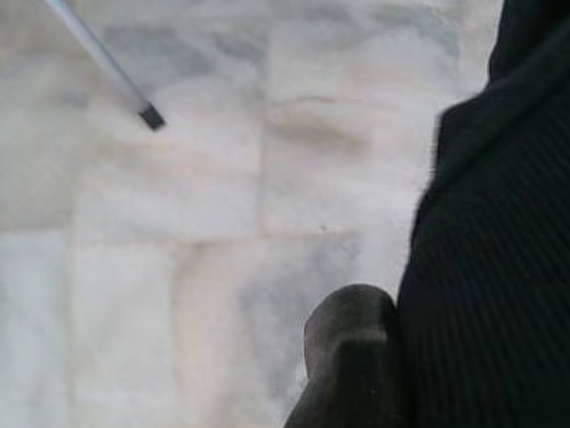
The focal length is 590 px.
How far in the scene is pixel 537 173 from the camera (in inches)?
2.45

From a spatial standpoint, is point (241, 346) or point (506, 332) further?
point (241, 346)

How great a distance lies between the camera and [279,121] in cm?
85.6

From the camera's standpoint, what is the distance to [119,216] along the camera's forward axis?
0.854 m

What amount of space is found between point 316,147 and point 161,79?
0.266 metres

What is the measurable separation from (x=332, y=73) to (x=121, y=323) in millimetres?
459

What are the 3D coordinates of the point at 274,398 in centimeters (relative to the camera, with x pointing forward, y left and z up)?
(73.6, 1.4, -23.6)

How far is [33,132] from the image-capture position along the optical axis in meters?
0.928

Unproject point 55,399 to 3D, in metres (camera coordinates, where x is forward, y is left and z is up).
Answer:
(0.787, 0.303, -0.247)

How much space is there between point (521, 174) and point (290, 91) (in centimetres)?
82.3

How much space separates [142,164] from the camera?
87.4 cm

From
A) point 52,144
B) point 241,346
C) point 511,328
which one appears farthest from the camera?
point 52,144

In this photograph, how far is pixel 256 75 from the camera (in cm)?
88.8

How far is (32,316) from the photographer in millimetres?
832

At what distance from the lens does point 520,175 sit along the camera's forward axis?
6.4cm

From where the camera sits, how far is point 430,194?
79mm

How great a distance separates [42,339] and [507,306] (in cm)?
85.2

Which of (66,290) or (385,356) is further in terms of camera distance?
(66,290)

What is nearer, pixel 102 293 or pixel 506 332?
pixel 506 332

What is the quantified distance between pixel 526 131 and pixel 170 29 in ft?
3.089

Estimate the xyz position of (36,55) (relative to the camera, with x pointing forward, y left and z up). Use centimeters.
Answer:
(97.5, 38.5, 24.5)

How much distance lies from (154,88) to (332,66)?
0.881ft

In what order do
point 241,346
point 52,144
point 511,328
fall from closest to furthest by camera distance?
point 511,328 → point 241,346 → point 52,144
